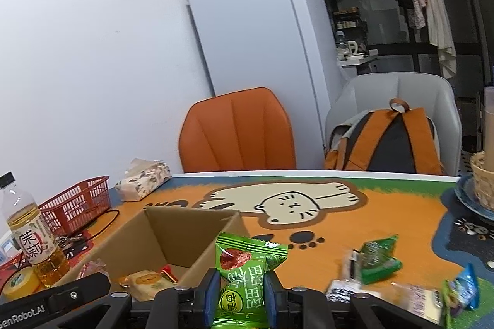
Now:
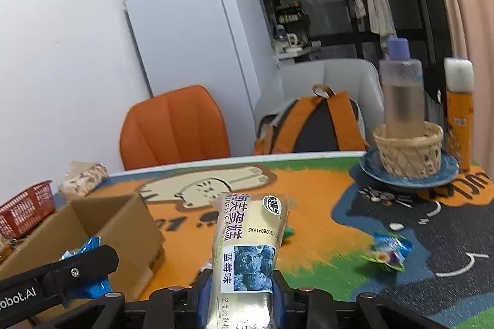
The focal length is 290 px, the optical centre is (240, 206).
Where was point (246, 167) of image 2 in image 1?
[331, 182]
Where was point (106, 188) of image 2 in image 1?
[170, 190]
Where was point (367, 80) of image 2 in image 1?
[442, 97]
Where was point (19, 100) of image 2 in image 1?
[75, 89]
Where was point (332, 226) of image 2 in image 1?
[433, 260]
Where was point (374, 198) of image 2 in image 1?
[469, 231]
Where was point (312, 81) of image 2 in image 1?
[387, 94]
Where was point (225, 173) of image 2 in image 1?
[309, 187]
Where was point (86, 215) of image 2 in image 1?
[162, 227]
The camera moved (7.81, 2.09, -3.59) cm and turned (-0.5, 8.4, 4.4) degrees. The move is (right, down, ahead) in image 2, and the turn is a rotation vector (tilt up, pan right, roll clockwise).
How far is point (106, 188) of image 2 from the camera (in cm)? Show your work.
In image 1: (170, 190)
Lens distortion: too large to triangulate
Depth ≈ 72.9 cm
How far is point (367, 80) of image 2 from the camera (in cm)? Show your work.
In image 1: (442, 97)
Lens distortion: too large to triangulate
Depth ≈ 74.6 cm
